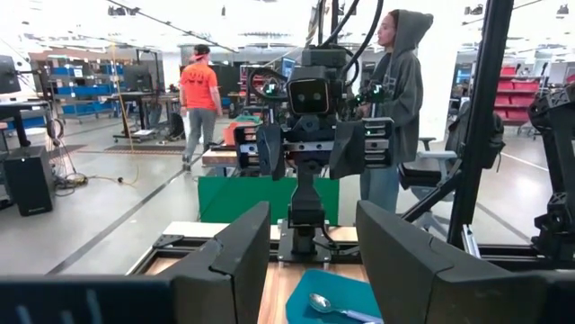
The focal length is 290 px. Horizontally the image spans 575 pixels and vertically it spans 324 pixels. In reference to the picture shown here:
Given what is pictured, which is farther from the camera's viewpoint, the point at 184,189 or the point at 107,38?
the point at 107,38

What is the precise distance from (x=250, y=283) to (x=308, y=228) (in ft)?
2.106

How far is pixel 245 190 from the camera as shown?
1.730 m

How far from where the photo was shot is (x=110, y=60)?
17.370ft

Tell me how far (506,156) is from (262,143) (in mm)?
5599

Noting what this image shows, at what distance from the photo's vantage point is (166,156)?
4.936m

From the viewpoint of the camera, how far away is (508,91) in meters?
4.831

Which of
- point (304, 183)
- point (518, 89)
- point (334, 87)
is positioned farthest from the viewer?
point (518, 89)

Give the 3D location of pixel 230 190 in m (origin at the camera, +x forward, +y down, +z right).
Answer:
(1.750, 0.156, -0.353)

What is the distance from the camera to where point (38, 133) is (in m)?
4.144

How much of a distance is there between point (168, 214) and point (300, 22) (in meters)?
3.727

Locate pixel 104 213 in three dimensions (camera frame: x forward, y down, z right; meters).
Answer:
(2.924, 0.500, -1.872)

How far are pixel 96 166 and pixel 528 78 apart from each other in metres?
7.043

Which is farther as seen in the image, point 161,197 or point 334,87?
point 161,197

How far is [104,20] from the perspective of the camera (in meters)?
4.898

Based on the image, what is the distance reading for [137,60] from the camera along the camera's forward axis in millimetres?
5211

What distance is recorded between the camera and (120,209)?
9.893 ft

